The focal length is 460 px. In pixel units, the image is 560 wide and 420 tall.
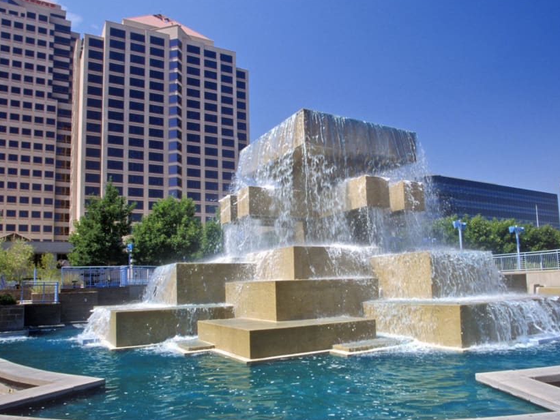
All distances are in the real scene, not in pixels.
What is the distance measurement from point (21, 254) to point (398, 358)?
20.7 meters

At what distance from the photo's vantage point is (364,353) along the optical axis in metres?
9.22

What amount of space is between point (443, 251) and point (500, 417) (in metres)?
9.37

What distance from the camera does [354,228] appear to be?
1591cm

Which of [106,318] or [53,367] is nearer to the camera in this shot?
[53,367]

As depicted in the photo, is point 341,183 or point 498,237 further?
point 498,237

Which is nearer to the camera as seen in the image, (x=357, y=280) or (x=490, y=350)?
(x=490, y=350)

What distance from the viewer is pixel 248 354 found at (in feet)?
29.1

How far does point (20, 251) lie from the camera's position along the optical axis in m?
22.8

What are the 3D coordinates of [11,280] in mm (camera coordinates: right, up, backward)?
(-13901, -3690, -24590)

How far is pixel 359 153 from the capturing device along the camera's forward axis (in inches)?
641

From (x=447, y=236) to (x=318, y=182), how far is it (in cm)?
3696

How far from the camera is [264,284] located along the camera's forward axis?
11094 millimetres

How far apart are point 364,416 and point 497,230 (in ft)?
171

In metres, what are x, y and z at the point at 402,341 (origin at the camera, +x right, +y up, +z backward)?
(2.76, -2.94, -10.11)

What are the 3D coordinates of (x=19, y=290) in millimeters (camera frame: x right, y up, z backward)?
(-12921, -4038, -23487)

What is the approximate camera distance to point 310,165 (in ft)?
52.0

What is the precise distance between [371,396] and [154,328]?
7142 mm

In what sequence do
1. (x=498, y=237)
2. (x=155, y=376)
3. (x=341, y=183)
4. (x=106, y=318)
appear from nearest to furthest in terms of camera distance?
(x=155, y=376) → (x=106, y=318) → (x=341, y=183) → (x=498, y=237)

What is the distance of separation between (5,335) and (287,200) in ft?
34.0

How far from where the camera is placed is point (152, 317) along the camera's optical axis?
38.2ft

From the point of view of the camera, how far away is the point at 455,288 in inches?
485

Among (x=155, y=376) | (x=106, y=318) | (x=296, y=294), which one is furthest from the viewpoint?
(x=106, y=318)
